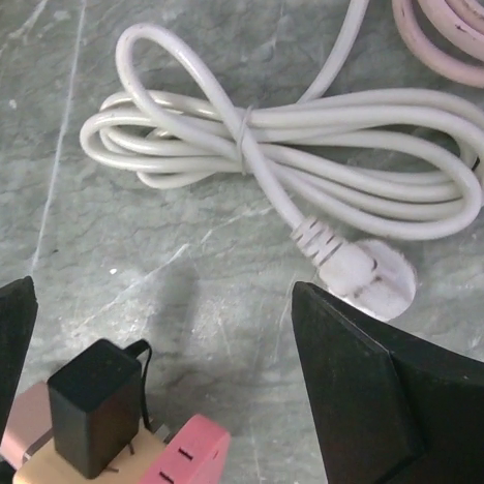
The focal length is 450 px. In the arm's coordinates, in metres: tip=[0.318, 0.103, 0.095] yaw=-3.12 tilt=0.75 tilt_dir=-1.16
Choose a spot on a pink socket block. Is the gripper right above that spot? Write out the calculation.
Pink socket block: at (195, 456)
Where the gripper would land: (226, 241)
Gap right in the image ~ 0.004 m
Gap up in the image ~ -0.078 m
Image right, in the arm's axes = (cos(yaw), sin(yaw)) = (cos(-3.12), sin(-3.12)) = (-1.000, -0.022)
Image up, in the arm's axes = (-sin(yaw), cos(yaw)) = (0.022, -1.000)
Move = gap right * image right + gap up * image up = 0.004 * (-1.000, -0.022) + (-0.078) * (0.022, -1.000) = (-0.006, 0.078) m
Goal = tip + move = (0.318, 0.103) + (-0.006, 0.078) = (0.312, 0.181) m
Length of the move = sqrt((-0.006)**2 + 0.078**2) = 0.078 m
Lined up (within 0.02 m)? 0.078 >= 0.02, so no
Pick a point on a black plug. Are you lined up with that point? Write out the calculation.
Black plug: at (91, 406)
Where the gripper would land: (226, 241)
Gap right in the image ~ -0.033 m
Gap up in the image ~ -0.054 m
Image right, in the arm's axes = (cos(yaw), sin(yaw)) = (cos(-3.12), sin(-3.12)) = (-1.000, -0.022)
Image up, in the arm's axes = (-sin(yaw), cos(yaw)) = (0.022, -1.000)
Move = gap right * image right + gap up * image up = -0.033 * (-1.000, -0.022) + (-0.054) * (0.022, -1.000) = (0.032, 0.055) m
Goal = tip + move = (0.318, 0.103) + (0.032, 0.055) = (0.350, 0.158) m
Length of the move = sqrt(0.032**2 + 0.055**2) = 0.064 m
Lined up (within 0.02 m)? 0.064 >= 0.02, so no
